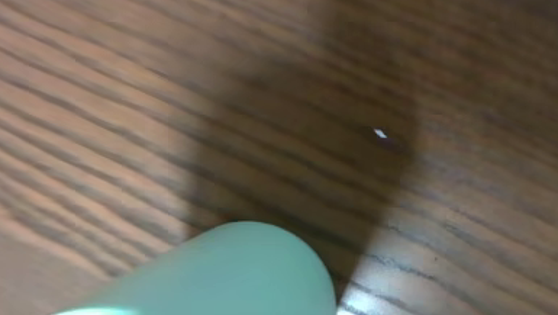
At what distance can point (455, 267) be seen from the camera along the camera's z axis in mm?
152

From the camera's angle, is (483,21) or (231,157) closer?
(483,21)

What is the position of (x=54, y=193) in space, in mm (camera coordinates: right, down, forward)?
(-84, 14, 181)

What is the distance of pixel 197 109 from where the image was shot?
0.163 meters

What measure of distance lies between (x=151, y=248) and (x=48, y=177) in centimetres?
4.7

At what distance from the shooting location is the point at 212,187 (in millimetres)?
167

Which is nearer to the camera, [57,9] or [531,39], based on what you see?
[531,39]

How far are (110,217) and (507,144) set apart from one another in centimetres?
14.0

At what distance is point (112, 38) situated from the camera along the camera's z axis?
0.166 metres

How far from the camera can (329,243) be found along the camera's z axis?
6.31 inches

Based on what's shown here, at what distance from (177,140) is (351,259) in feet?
0.239

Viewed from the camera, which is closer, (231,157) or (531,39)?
(531,39)

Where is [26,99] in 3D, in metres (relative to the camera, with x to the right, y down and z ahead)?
(-0.090, -0.020, 0.177)

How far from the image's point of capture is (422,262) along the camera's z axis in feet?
0.506

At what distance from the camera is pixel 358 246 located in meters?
0.158

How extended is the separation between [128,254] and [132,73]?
0.218 feet

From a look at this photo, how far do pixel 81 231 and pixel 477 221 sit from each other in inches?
5.63

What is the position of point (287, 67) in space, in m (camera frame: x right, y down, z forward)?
(0.003, -0.029, 0.154)

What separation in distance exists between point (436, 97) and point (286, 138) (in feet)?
0.164

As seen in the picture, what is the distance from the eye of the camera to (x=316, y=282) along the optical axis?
5.60 inches

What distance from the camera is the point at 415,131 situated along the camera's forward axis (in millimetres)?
148
